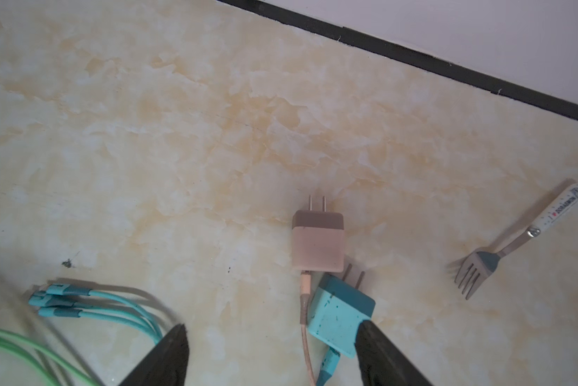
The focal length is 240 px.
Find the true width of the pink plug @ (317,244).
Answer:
4.3 centimetres
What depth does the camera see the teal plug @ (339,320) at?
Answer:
18.0 centimetres
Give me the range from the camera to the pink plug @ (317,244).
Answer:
19.0 centimetres
